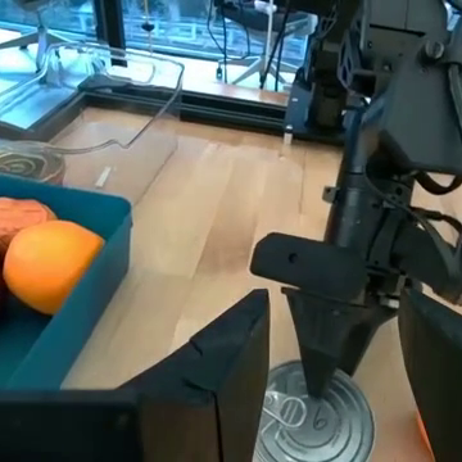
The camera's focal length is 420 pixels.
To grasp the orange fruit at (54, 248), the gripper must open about 6.0cm.
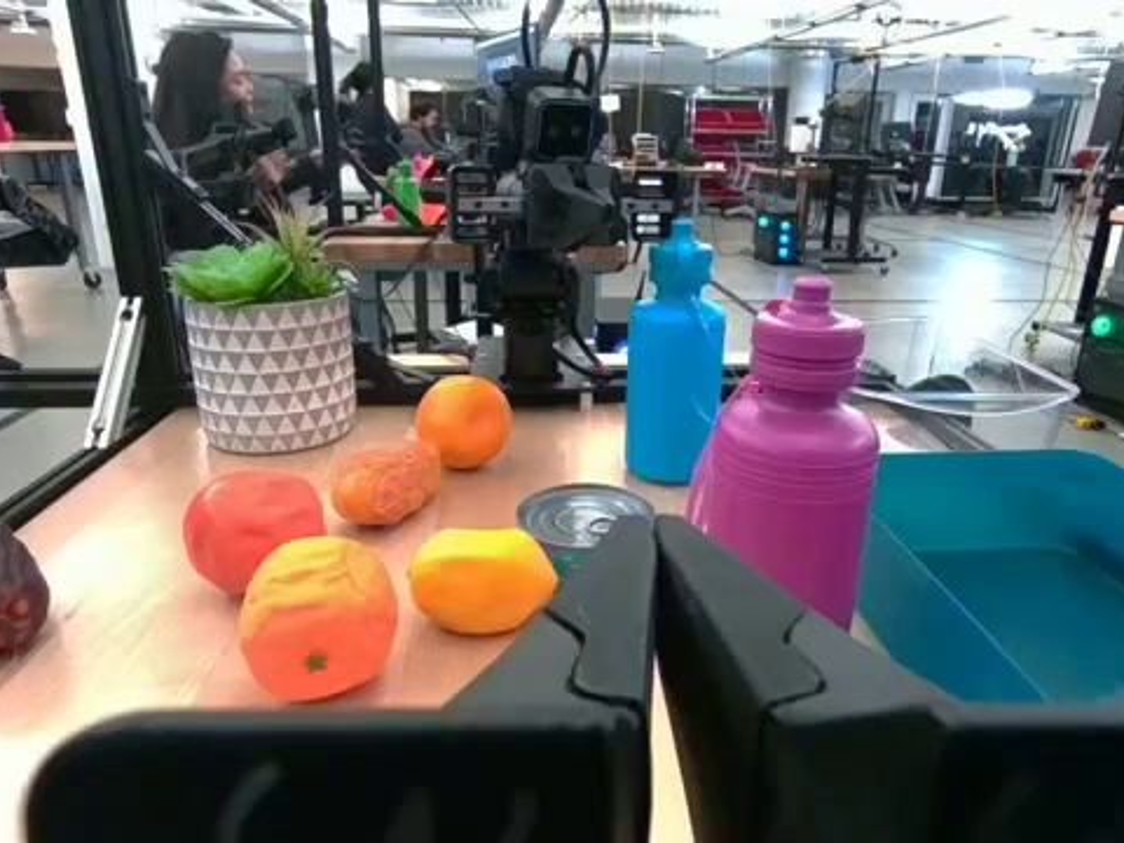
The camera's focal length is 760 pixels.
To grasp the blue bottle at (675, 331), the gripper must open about 6.9cm.
